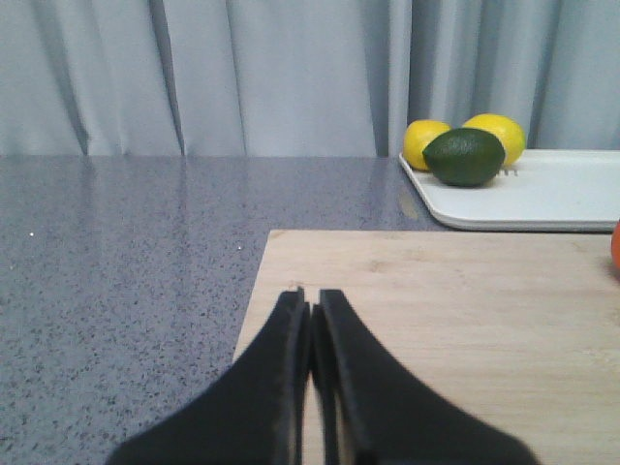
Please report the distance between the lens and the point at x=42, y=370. Around 25.1 cm
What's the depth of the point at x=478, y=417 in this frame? Around 20.0 cm
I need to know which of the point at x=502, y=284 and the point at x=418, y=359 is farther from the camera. The point at x=502, y=284
